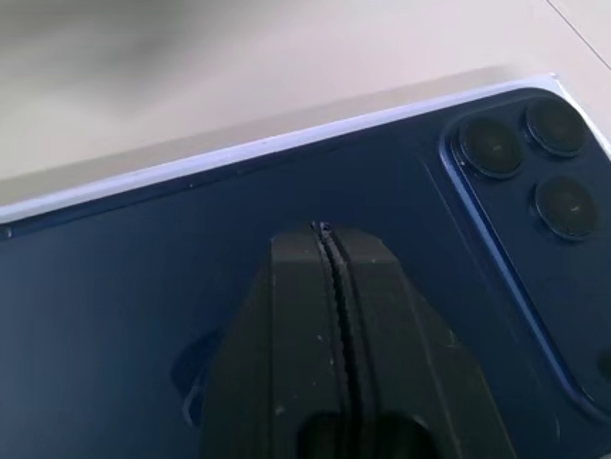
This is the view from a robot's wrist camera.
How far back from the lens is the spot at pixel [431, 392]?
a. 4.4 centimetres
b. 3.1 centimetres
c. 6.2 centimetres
c.
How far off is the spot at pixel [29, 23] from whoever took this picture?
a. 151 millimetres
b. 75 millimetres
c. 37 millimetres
a.
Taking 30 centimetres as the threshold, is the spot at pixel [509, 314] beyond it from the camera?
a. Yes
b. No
b.
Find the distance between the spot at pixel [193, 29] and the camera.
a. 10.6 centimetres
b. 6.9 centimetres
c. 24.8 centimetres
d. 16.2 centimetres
d.
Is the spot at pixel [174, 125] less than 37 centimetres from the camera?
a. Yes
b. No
a.
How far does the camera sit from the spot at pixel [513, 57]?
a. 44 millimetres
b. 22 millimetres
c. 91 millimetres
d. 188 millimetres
d.
